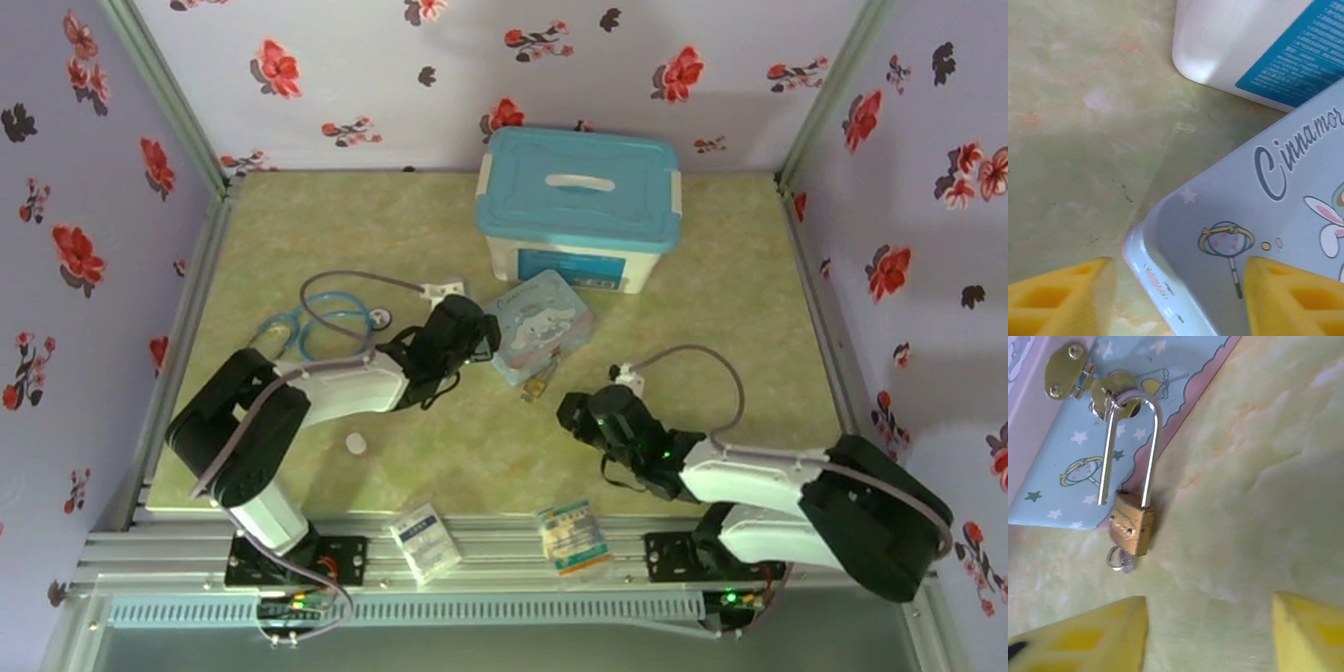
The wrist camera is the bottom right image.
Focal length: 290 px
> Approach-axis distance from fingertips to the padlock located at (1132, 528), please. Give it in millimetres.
58
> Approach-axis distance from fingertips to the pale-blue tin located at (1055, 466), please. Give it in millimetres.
54
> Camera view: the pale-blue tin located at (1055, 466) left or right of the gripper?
left
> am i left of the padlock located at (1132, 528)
No.
